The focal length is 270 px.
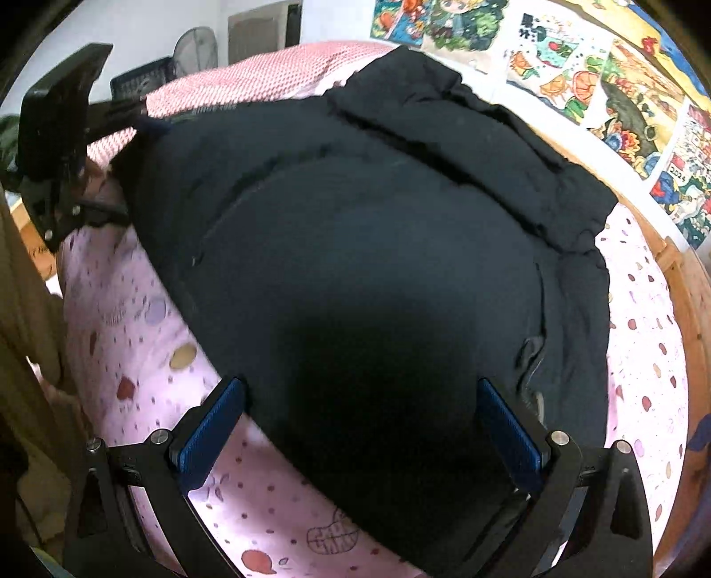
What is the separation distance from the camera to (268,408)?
0.356 feet

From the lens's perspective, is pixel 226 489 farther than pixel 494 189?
No

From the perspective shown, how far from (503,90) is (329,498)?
0.968 m

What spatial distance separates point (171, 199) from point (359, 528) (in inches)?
8.66

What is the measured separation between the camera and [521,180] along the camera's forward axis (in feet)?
0.913

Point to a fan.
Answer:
(196,45)

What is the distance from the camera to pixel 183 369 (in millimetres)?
118

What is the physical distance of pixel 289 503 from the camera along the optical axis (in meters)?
0.092

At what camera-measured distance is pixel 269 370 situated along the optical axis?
11.3 cm

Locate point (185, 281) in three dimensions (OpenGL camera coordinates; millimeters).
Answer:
(-99, 11, -135)

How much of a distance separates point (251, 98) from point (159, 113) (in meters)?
0.144

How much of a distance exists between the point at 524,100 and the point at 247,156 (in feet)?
2.766

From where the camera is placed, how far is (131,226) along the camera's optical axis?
17.5 centimetres

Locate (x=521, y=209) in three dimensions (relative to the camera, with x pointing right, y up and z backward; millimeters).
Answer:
(180, 102, -254)

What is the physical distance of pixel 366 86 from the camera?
340mm

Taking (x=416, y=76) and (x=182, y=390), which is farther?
(x=416, y=76)

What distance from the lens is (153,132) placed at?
6.40 inches
